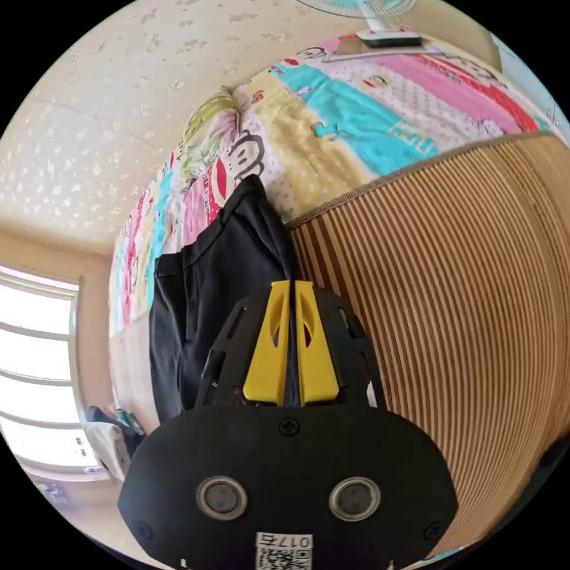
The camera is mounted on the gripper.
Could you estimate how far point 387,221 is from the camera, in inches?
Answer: approx. 5.1 in
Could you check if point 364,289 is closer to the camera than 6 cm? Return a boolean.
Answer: false
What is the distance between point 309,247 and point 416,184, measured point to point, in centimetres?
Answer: approx. 11.5 cm
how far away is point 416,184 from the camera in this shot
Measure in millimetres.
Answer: approx. 118 mm
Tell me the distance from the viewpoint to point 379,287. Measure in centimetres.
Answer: approx. 12.9 cm
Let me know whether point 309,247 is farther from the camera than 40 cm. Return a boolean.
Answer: false
